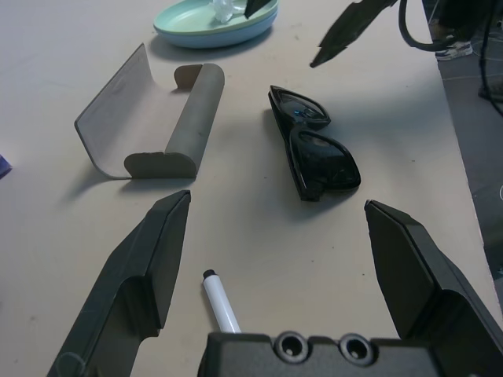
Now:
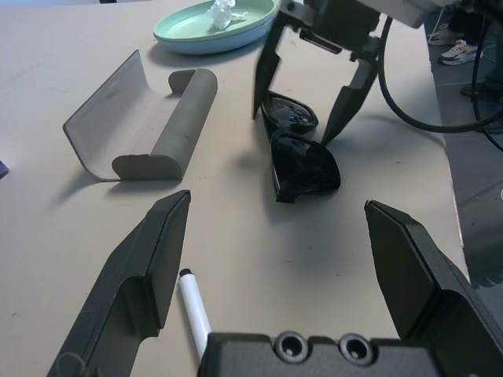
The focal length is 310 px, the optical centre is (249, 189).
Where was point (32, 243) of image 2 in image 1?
[44, 243]
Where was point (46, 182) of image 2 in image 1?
[54, 180]
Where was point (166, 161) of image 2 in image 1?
[180, 159]
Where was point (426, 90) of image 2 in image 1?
[434, 86]
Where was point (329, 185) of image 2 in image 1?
[350, 183]
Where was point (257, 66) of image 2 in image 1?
moved
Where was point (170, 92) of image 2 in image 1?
[175, 87]
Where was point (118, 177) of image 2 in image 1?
[129, 175]
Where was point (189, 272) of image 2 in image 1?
[213, 273]
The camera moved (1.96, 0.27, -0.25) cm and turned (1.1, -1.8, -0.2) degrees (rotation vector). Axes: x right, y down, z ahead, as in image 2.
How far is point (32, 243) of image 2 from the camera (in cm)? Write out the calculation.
Match in image 1: (44, 243)
Lens distortion: small
Corrected for the turn = (44, 243) rotated by (-1.1, 1.8, 0.2) degrees = (57, 247)
Shift in x = 57 − 32 = 25 px
Pixels from centre = 57 − 249 = -192 px
Depth = (focal length × move right − pixels from centre × move ahead) / shift = (310 × 1.96 − (-192) × (-0.25)) / 25 = (607.6 − 48) / 25 = 559.6 / 25 = 22.4 cm
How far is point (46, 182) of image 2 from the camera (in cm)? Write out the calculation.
Match in image 1: (54, 180)
Lens distortion: small
Corrected for the turn = (54, 180) rotated by (-1.1, 1.8, 0.2) degrees = (67, 185)
Shift in x = 67 − 46 = 21 px
Pixels from centre = 67 − 249 = -182 px
Depth = (focal length × move right − pixels from centre × move ahead) / shift = (310 × 1.96 − (-182) × (-0.25)) / 21 = (607.6 − 45.5) / 21 = 562.1 / 21 = 26.8 cm
